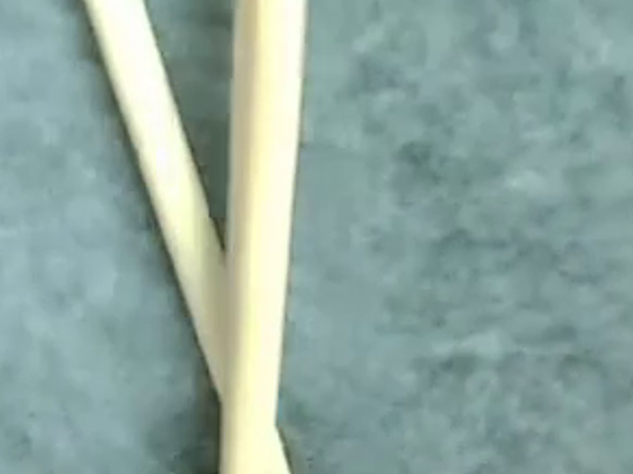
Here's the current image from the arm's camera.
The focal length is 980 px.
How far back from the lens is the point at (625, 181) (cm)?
Close to 11.4 cm.
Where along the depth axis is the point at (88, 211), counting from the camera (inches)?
Approximately 4.5 in.
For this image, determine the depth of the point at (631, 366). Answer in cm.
About 12.0 cm from the camera.
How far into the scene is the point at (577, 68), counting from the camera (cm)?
11.1 cm, roughly.
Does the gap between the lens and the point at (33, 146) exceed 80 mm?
Yep
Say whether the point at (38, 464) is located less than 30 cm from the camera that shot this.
Yep
